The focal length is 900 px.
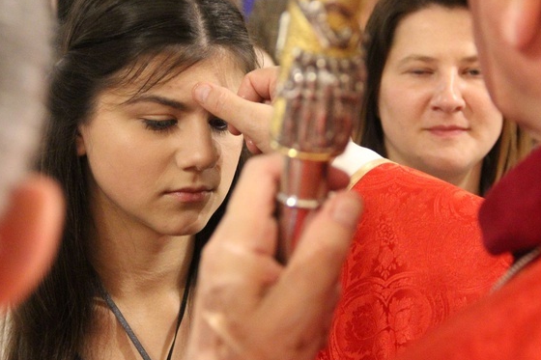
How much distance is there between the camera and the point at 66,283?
186cm

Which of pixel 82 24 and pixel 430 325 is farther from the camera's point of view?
pixel 82 24

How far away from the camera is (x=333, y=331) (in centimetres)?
151

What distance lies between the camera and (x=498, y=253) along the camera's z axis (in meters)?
0.79

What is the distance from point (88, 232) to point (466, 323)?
51.1 inches

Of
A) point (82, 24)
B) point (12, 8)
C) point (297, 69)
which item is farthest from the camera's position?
point (82, 24)

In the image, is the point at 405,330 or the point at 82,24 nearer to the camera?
the point at 405,330

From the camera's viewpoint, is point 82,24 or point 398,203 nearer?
point 398,203

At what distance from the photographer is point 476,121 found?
7.60 ft

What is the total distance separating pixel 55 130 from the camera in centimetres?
191

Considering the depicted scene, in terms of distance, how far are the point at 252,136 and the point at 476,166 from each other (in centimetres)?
110

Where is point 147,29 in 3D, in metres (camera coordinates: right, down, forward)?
(-0.25, -0.30, 1.81)

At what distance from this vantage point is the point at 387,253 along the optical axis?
59.3 inches

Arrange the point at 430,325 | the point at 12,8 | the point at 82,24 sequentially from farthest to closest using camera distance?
the point at 82,24
the point at 430,325
the point at 12,8

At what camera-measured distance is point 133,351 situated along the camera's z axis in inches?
73.3

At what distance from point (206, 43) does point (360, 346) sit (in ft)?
2.36

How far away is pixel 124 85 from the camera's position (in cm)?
179

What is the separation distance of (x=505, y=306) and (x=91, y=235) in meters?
1.33

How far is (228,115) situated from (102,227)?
1.48ft

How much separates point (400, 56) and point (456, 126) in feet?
0.78

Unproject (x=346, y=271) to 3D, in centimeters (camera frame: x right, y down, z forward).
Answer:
(13, 16, 155)

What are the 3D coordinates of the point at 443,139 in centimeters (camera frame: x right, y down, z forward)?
(44, -10, 229)

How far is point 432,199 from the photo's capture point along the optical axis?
60.3 inches
